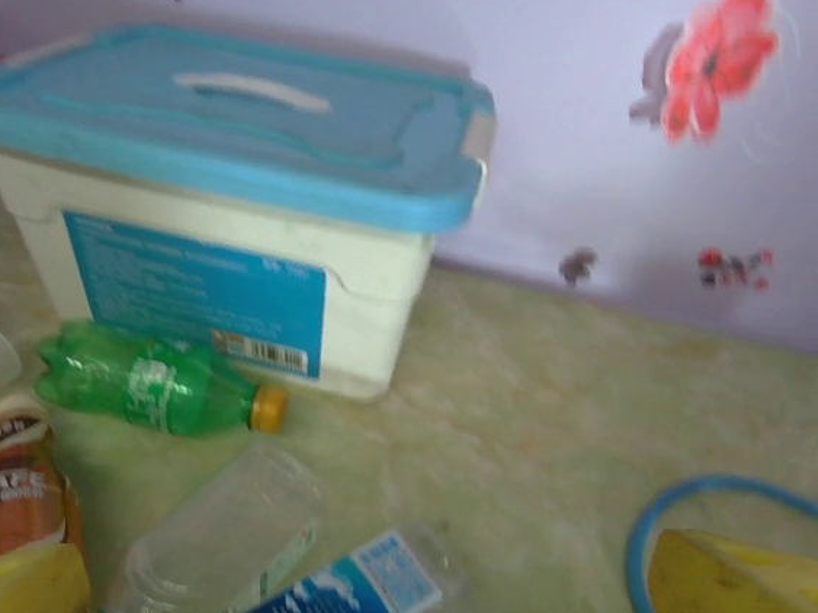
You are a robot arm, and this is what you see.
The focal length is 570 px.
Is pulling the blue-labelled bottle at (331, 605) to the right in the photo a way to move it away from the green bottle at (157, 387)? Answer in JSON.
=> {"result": "yes"}
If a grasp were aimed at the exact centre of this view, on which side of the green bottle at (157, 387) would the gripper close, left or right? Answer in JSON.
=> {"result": "right"}
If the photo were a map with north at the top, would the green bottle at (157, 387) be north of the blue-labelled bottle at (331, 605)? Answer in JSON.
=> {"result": "yes"}
